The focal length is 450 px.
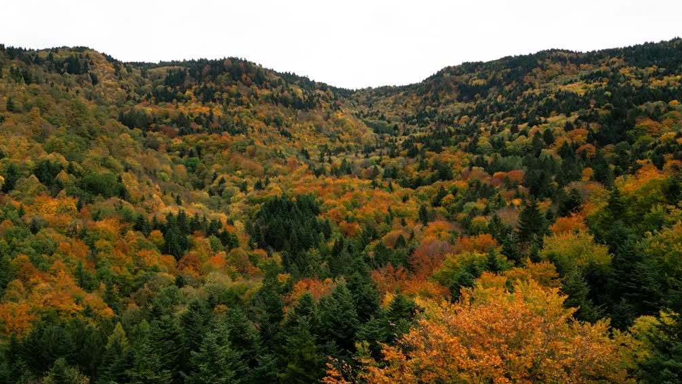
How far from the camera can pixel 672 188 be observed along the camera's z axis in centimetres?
6492

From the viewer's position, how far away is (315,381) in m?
36.8

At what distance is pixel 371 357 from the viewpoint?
125 ft

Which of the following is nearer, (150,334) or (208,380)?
(208,380)

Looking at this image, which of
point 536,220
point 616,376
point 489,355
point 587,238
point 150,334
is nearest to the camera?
point 489,355

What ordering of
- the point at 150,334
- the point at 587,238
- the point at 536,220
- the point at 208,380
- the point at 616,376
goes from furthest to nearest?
the point at 536,220 → the point at 587,238 → the point at 150,334 → the point at 208,380 → the point at 616,376

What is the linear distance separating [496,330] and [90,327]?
71.8 m

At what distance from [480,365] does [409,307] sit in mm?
19106

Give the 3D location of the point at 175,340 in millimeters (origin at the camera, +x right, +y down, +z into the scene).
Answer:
(-18270, 16315, 48828)

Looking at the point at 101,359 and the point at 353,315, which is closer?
the point at 353,315

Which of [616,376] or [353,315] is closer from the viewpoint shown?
[616,376]

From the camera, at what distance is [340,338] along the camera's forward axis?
43.1 m

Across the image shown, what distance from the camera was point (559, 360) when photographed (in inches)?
1070

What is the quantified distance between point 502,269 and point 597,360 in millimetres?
29189

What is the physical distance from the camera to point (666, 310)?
3373cm

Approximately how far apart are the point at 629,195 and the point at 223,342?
202 ft

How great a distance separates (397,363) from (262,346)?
2367 centimetres

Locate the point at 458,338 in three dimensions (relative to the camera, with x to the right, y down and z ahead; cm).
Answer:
(657, 828, 2574)

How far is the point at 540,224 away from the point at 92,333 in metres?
74.8

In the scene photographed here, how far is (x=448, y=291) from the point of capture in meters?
61.2

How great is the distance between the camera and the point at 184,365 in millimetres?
47589

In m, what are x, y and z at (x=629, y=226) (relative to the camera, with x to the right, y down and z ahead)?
(40.36, 4.88, 65.34)

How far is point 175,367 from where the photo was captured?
1862 inches
